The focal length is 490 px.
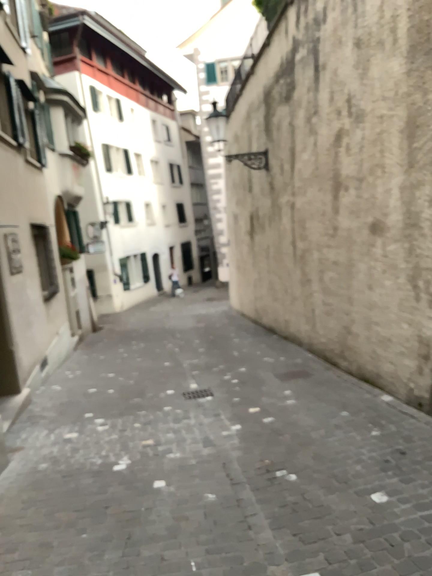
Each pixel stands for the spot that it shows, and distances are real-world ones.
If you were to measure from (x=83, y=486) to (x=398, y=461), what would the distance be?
7.36 ft

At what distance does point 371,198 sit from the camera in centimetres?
461

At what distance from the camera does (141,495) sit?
334 centimetres

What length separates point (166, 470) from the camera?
373 cm

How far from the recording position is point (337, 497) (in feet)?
9.80

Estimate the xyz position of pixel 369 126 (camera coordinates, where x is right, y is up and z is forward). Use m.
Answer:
(1.41, 1.49, 4.53)

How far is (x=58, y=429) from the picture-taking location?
496cm

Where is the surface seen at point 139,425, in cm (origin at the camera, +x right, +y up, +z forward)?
(-78, -141, 494)

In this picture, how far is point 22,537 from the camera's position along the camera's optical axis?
289cm

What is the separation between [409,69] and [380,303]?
2.05 meters

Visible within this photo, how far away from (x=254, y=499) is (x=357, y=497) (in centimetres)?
64

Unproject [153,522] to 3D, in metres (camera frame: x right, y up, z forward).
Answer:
(-0.39, -1.43, 2.96)

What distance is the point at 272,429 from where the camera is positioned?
4.35 metres

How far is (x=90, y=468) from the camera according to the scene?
390 cm

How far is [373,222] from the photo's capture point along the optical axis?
4.62 metres

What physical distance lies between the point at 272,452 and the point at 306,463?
1.25 ft
